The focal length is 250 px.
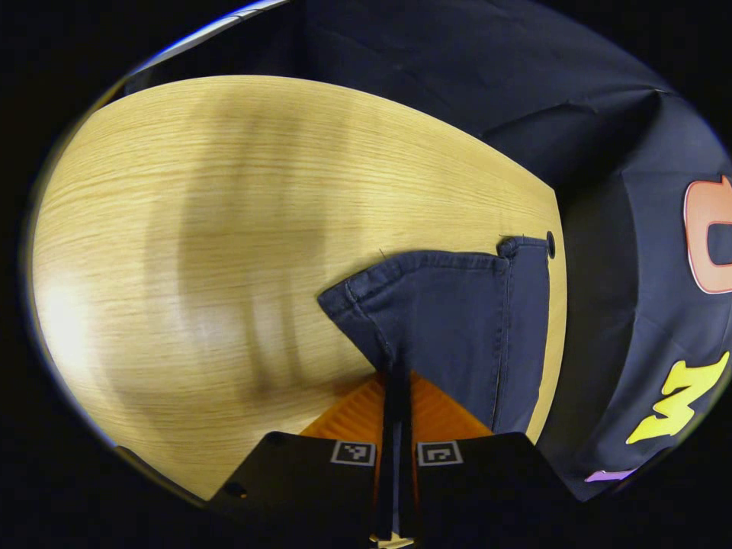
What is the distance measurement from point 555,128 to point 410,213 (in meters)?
0.567

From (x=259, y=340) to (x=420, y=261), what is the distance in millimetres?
111

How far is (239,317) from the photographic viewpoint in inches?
4.09

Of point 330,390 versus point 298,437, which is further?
point 330,390

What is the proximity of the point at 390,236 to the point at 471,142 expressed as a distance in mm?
175

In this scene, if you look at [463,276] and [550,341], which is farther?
[550,341]

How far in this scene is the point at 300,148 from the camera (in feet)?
0.396

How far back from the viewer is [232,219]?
104 millimetres

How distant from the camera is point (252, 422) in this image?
99 millimetres

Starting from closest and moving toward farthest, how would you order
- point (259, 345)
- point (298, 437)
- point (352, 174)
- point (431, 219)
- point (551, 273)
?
point (298, 437), point (259, 345), point (352, 174), point (431, 219), point (551, 273)

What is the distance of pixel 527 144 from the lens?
43.1 centimetres

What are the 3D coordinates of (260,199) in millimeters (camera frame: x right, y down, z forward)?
(-55, -43, 111)

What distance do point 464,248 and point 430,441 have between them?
6.52 inches

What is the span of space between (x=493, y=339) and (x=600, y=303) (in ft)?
1.271

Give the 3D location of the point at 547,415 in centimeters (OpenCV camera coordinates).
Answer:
(49.9, 46.5, 43.8)

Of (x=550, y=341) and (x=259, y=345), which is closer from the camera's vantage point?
(x=259, y=345)

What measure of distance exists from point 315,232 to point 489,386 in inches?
9.09

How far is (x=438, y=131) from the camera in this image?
0.597 feet

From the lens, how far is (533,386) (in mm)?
280

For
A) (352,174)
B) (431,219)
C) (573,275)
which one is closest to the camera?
(352,174)

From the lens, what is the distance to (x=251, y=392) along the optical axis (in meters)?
0.102

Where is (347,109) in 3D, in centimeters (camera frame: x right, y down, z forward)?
(-1.9, -13.1, 13.5)

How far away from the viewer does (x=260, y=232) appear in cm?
11.1
